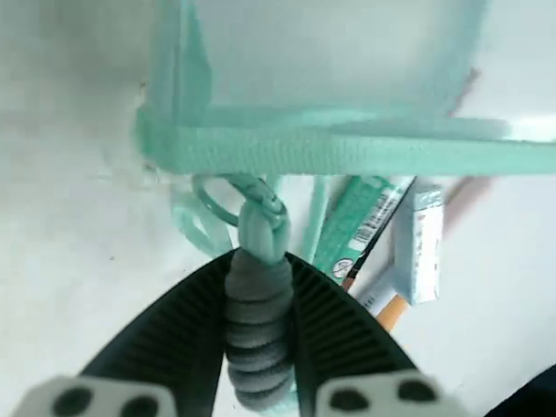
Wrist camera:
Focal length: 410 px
Seen from the camera, the spot at column 465, row 192 lies at a depth of 0.219 metres.
Measured point to point, the spot at column 465, row 192 and the green pen seen at column 351, row 226 are 0.088 metres apart.
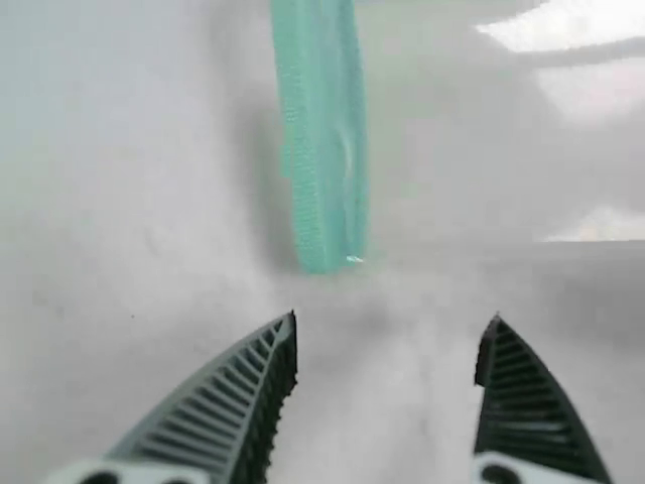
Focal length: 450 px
Seen from the camera, the spot at column 161, row 433 lies at a depth of 0.083 metres.
Measured point to point, the spot at column 429, row 35 and the spot at column 161, row 433 are 0.178 metres apart.
